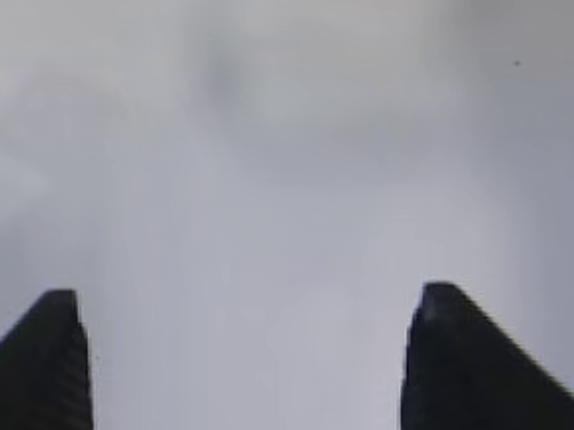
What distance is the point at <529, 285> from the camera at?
I'd say 0.362 metres.
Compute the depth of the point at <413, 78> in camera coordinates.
Roughly 0.359 metres from the viewpoint.
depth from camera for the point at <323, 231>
It's 0.371 metres away.
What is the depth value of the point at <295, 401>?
Around 0.380 metres.
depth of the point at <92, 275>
Around 0.386 metres.
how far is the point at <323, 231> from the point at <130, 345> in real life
Somewhere around 0.089 metres.
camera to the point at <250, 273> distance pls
It's about 0.377 metres away.
